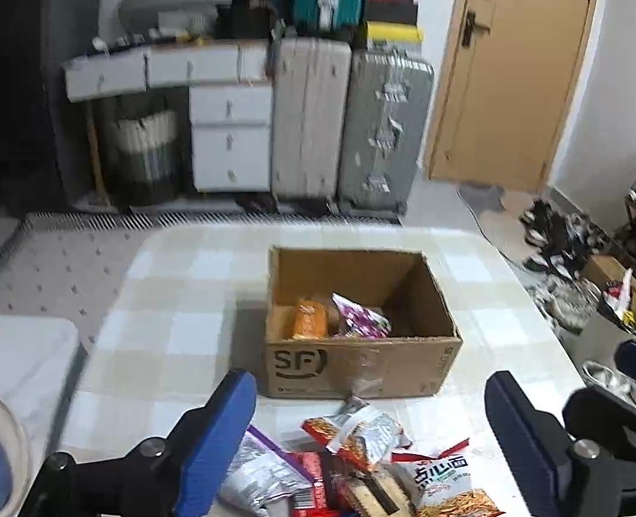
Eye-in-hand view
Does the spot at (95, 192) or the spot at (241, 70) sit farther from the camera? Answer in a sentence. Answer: It would be the spot at (95, 192).
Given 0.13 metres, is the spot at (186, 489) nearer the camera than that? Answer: Yes.
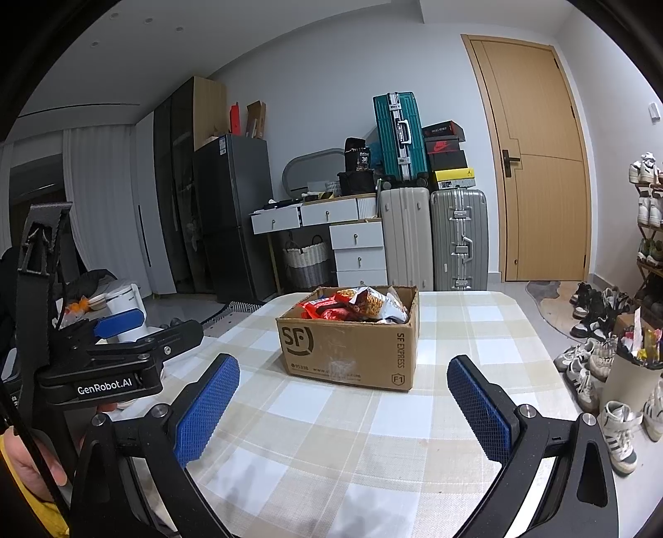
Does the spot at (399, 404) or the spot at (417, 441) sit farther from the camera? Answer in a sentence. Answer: It would be the spot at (399, 404).
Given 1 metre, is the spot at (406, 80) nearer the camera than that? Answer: No.
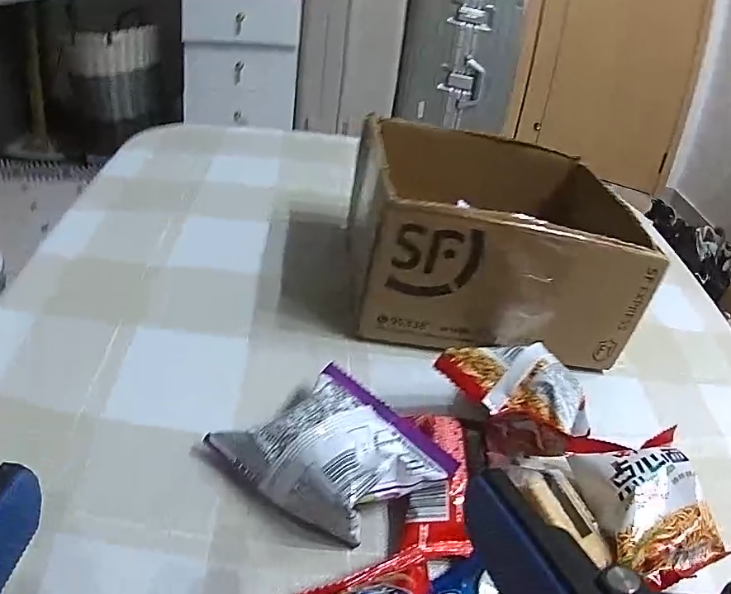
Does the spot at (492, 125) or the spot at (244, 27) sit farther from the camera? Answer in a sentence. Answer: It would be the spot at (492, 125).
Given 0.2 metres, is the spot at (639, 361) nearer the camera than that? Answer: No.
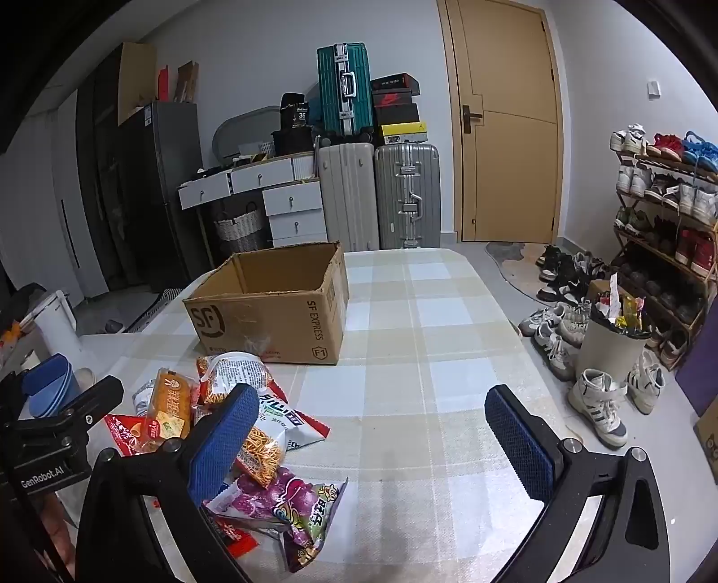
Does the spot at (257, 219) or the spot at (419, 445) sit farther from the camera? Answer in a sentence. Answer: It would be the spot at (257, 219).
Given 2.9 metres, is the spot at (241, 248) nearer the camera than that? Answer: Yes.
